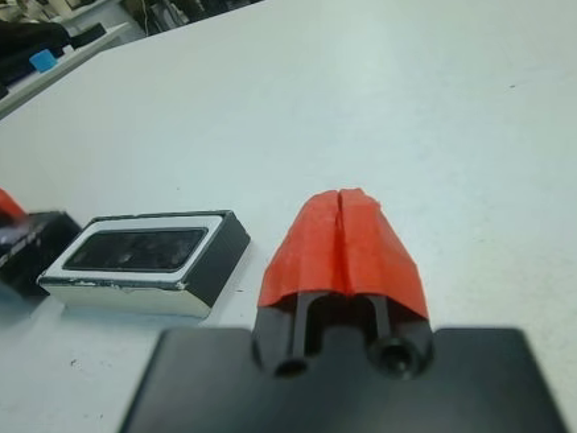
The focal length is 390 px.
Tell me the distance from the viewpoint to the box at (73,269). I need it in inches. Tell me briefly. 8.4 in.
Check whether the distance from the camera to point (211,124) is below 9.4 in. no
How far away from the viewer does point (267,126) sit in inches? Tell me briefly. Roughly 12.4 in from the viewpoint.
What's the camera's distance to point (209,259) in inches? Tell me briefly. Around 7.1 in.
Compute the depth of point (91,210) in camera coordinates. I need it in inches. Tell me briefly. Maybe 12.6 in.
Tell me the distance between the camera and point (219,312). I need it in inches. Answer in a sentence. It's roughly 6.9 in from the lens.
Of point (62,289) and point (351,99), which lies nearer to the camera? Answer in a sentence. That would be point (62,289).
